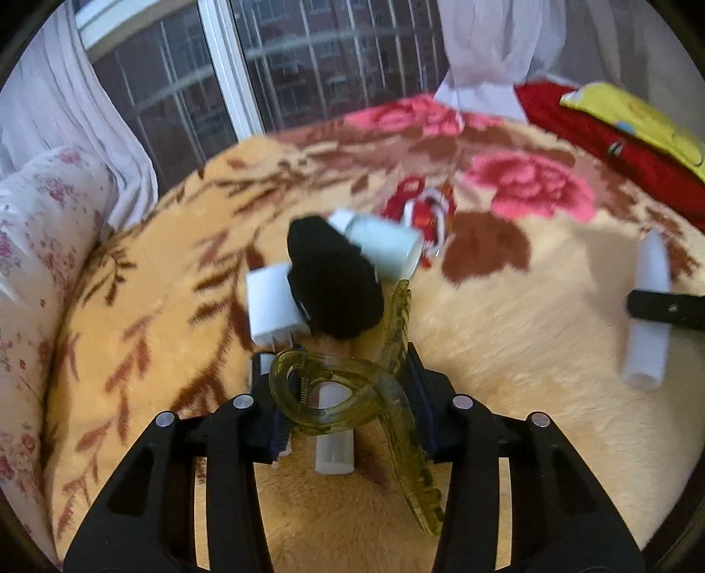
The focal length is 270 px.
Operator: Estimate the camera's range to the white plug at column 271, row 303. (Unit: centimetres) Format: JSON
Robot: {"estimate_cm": 17.7}
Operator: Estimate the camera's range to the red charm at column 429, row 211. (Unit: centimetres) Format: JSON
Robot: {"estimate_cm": 19.6}
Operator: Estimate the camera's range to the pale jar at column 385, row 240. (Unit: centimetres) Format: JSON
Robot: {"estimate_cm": 18.4}
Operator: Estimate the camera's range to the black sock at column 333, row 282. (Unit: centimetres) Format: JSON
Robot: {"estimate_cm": 15.6}
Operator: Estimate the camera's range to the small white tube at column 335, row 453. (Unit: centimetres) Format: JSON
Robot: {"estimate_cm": 10.8}
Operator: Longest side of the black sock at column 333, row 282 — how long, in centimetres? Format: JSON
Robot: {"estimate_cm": 8.3}
